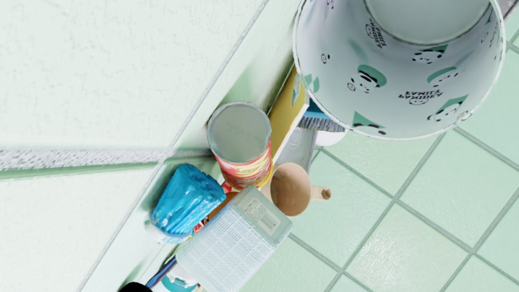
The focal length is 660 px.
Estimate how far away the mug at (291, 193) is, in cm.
105.2
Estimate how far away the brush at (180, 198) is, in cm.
80.8
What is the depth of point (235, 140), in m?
0.764
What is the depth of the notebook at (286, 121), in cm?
94.2
